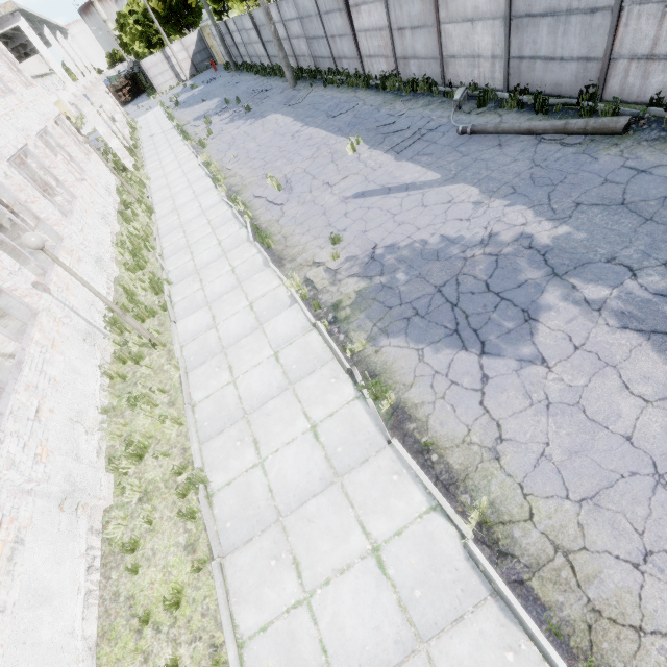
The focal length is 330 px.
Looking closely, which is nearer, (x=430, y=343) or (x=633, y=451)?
(x=633, y=451)

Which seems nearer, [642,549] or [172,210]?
[642,549]

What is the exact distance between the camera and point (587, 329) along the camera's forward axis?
503 centimetres

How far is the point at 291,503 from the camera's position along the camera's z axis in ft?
16.1

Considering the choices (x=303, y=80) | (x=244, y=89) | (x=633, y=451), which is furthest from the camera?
(x=244, y=89)

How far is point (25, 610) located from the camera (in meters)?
4.13

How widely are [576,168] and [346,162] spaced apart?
6913 millimetres

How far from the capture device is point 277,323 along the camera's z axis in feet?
24.6

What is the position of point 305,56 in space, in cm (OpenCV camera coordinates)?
(-177, -1776, 2141)

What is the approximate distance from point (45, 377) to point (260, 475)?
4.87m

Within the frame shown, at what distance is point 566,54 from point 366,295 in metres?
8.58

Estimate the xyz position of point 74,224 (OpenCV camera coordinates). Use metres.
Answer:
(-9.22, -3.88, 11.87)

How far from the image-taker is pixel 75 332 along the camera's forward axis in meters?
8.28

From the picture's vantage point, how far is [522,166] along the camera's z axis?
807 cm

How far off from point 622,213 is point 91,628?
35.8 feet

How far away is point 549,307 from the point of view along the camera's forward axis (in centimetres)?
546

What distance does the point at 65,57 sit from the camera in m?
22.7

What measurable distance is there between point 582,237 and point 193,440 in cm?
805

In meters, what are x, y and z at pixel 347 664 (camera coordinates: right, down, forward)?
(0.15, 3.60, 3.63)

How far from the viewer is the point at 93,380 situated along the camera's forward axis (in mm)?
7824

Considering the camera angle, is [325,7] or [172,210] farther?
[325,7]

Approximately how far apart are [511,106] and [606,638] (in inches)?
476

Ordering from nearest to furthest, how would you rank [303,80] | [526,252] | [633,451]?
[633,451]
[526,252]
[303,80]
